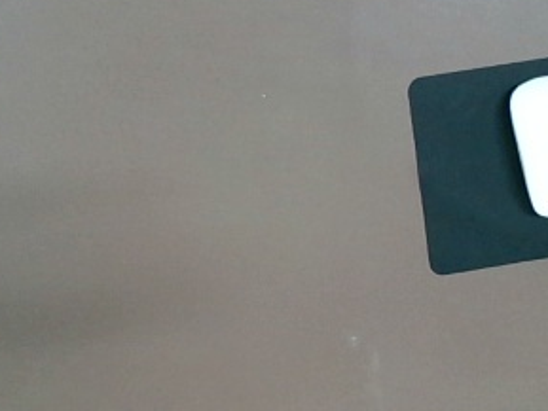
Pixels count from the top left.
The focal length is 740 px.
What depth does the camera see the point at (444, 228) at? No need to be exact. 595 millimetres
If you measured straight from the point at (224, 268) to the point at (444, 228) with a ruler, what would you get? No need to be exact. 180 millimetres
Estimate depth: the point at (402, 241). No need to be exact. 595 millimetres
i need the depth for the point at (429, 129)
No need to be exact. 577 millimetres
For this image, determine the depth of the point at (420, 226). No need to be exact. 593 millimetres
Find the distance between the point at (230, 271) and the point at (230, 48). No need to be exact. 177 millimetres
